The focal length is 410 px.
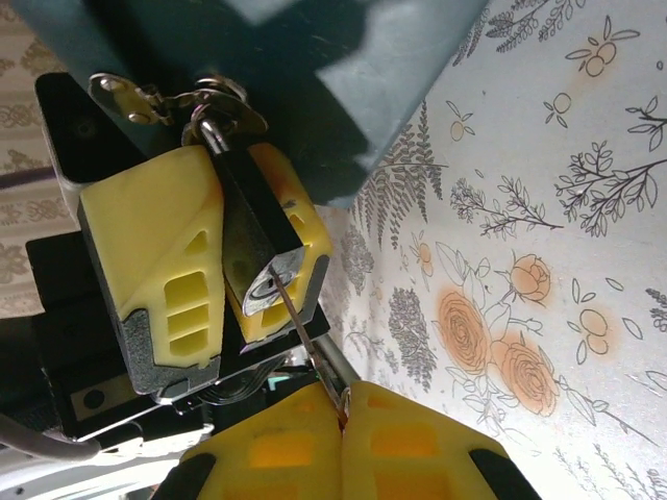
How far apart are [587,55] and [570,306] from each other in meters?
0.072

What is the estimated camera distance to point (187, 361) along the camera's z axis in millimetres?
114

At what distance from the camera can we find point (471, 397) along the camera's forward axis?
192 millimetres

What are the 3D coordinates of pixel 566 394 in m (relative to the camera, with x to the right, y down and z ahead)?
(0.077, 0.048, 0.134)

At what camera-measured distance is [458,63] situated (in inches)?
6.14

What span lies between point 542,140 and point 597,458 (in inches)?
3.99

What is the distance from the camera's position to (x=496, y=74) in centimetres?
13.8

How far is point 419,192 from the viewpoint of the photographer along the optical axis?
203 mm

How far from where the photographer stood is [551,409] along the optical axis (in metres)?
0.142

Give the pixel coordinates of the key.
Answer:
[306,344]

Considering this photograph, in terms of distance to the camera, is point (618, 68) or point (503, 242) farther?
point (503, 242)

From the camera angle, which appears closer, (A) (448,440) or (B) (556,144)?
(A) (448,440)

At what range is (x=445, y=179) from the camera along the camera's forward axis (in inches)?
7.08

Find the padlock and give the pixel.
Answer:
[250,235]

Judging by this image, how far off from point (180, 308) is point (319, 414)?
0.045 metres

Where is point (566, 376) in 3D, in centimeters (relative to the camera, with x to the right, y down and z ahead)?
(7.6, 4.2, 13.3)

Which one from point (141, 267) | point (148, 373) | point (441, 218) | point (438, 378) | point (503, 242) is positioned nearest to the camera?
point (141, 267)

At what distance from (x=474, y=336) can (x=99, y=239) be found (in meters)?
0.151

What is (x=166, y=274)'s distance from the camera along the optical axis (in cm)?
9.1
